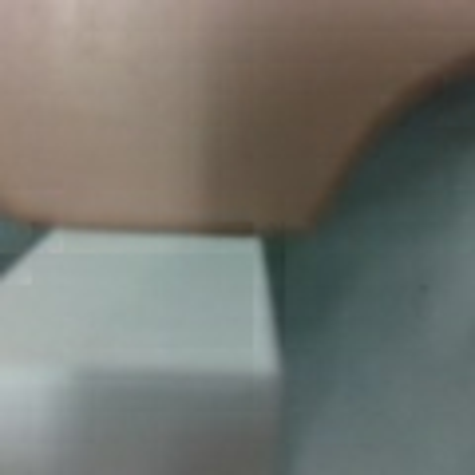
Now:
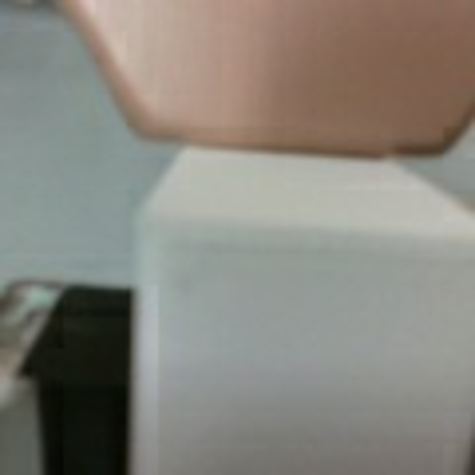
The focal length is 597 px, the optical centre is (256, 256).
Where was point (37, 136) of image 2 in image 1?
out of view
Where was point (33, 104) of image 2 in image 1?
out of view
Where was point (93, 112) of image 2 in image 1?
out of view
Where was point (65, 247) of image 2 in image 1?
out of view
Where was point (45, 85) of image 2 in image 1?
out of view
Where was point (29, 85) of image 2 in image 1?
out of view
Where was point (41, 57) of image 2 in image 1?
out of view
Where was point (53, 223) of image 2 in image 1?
out of view
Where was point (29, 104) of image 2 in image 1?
out of view
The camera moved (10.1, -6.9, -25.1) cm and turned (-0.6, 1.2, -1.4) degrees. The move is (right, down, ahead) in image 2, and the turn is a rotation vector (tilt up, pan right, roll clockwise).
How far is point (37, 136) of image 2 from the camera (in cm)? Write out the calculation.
In image 1: out of view, so can't triangulate
Estimated depth ≈ 28.6 cm
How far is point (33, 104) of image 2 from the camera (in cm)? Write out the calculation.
In image 1: out of view, so can't triangulate
Estimated depth ≈ 28.2 cm
